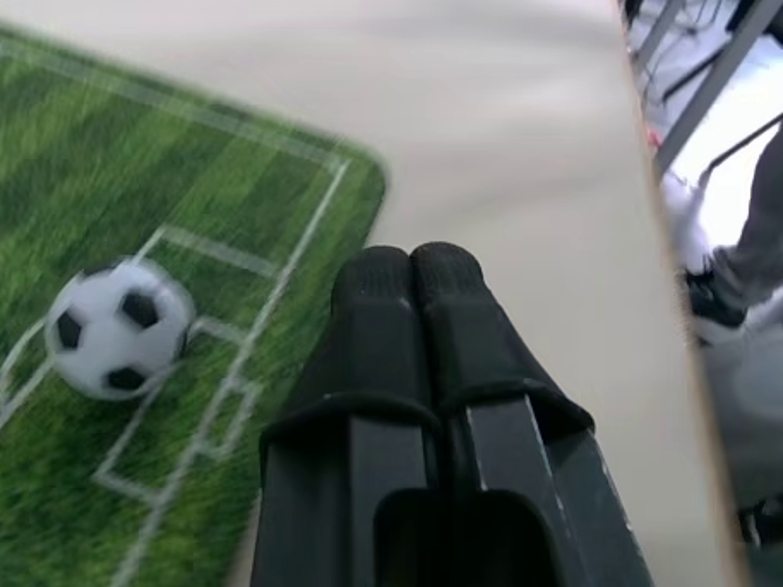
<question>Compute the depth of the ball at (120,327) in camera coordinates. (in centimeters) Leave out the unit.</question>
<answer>12</answer>
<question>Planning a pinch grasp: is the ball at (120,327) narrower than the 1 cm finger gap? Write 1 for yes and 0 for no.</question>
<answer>0</answer>
